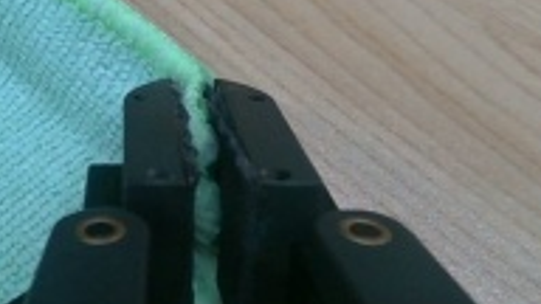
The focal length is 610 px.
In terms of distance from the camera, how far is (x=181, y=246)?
73 mm

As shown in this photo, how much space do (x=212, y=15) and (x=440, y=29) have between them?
0.150ft

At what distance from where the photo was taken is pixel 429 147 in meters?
0.118

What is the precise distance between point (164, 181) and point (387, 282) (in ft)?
0.084

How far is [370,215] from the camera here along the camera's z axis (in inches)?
2.93

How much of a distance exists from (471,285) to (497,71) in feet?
0.137

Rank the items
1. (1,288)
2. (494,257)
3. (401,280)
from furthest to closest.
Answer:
(494,257) > (1,288) > (401,280)

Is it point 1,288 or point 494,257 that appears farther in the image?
point 494,257

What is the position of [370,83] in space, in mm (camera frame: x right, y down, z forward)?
(19, -13, 123)

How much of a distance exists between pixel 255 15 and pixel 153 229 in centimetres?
7.1

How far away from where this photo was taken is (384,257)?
0.225ft

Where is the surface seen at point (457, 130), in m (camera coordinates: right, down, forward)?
(0.033, -0.004, 0.119)

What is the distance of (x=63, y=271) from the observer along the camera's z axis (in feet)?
0.195

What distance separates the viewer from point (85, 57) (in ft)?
0.309

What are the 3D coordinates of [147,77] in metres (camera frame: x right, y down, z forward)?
(-0.019, -0.012, 0.095)

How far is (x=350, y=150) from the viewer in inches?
4.62

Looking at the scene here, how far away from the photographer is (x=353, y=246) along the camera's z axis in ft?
0.228

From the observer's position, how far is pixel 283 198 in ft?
0.240

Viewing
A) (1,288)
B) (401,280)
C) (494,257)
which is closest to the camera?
(401,280)

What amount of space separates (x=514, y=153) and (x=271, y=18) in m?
0.052

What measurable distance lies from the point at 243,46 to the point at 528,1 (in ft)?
0.186

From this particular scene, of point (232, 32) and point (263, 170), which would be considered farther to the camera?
point (232, 32)
